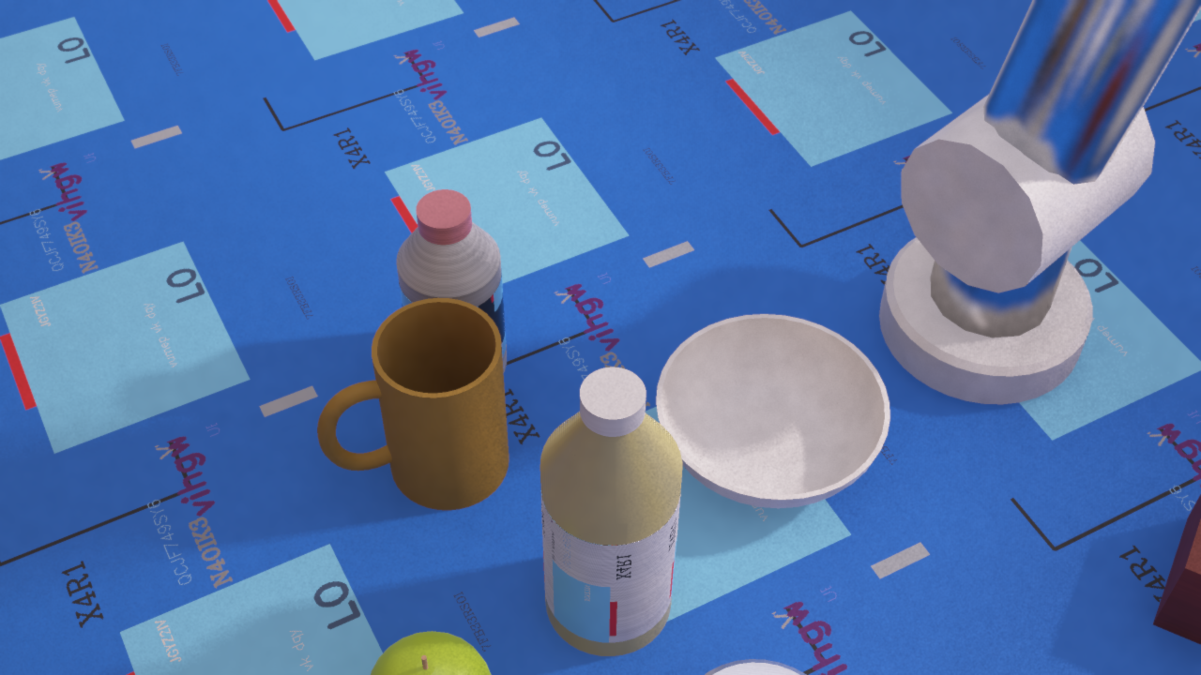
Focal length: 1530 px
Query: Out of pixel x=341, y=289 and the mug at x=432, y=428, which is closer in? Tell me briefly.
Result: The closer one is the mug at x=432, y=428.
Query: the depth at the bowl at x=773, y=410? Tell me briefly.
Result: About 0.910 m.
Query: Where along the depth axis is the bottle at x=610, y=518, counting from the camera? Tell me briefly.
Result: I'd say 0.711 m.
